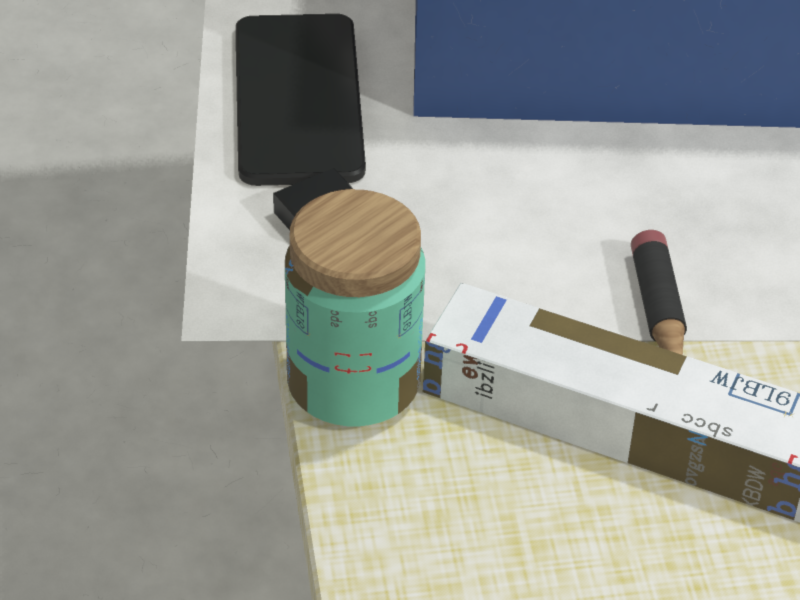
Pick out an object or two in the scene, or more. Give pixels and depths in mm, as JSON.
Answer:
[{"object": "phone", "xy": [297, 99], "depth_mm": 1146}, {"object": "jar", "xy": [354, 307], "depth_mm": 924}]

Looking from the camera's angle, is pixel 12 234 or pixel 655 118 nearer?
pixel 655 118

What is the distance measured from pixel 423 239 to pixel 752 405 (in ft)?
0.702

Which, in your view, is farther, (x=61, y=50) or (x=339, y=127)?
(x=61, y=50)

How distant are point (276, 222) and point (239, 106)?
3.49 inches

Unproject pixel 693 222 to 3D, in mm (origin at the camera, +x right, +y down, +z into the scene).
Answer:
(156, -41, 1094)

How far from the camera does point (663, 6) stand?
109.4 cm

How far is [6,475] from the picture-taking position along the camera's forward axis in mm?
1757

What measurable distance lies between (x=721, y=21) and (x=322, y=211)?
0.928 feet

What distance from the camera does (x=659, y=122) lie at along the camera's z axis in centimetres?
115.1

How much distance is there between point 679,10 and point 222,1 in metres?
0.284

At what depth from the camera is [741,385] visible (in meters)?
0.960

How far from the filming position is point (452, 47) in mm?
1116

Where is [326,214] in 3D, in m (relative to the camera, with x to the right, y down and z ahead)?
(-0.034, -0.039, 0.940)

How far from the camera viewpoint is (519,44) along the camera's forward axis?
1113 millimetres

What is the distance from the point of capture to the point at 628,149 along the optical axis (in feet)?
3.724

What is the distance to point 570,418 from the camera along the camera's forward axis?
3.182 ft

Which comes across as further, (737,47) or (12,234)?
(12,234)
